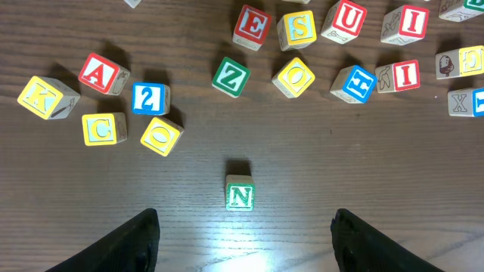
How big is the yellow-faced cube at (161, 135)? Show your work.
Physical size ≈ 3.3 cm
Endpoints: (153, 150), (170, 121)
Apparent size = sqrt((170 - 153)^2 + (150 - 121)^2) = 34 px
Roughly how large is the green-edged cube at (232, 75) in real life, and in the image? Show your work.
Physical size ≈ 3.2 cm
Endpoints: (224, 92), (238, 63)
Apparent size = sqrt((238 - 224)^2 + (92 - 63)^2) = 32 px
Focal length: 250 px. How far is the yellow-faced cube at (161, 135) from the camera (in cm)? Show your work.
Depth = focal length * physical size / apparent size = 250 * 3.3 / 34 = 24.3 cm
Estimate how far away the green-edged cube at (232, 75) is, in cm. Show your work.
Depth = focal length * physical size / apparent size = 250 * 3.2 / 32 = 25.0 cm
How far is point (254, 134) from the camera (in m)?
0.281
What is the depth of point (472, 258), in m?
0.332
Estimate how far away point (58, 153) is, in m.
0.261
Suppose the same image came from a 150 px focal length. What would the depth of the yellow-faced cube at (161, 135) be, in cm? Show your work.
Depth = focal length * physical size / apparent size = 150 * 3.3 / 34 = 14.6 cm
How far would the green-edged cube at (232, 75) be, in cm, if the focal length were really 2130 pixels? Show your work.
Depth = focal length * physical size / apparent size = 2130 * 3.2 / 32 = 213.0 cm
